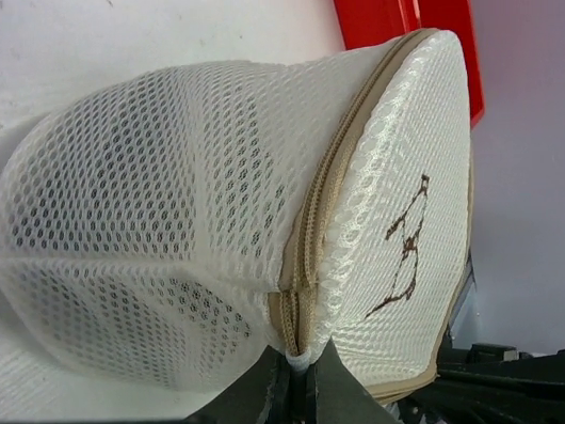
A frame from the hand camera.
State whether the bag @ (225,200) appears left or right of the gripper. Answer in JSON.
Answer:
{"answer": "left"}
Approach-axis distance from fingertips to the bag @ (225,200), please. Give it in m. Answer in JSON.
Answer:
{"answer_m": 0.013}
